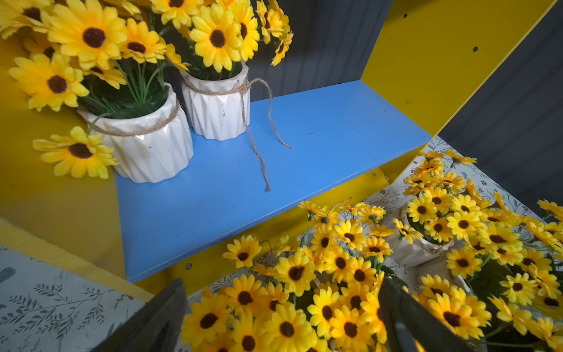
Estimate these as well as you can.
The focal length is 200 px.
Looking at the image, is the blue board seen at x=347, y=132 situated on the gripper's left or right? right
How far ahead of your fingertips is the blue board seen at x=347, y=132, counting only the way the gripper faces in centimeters? Number only. 27.6
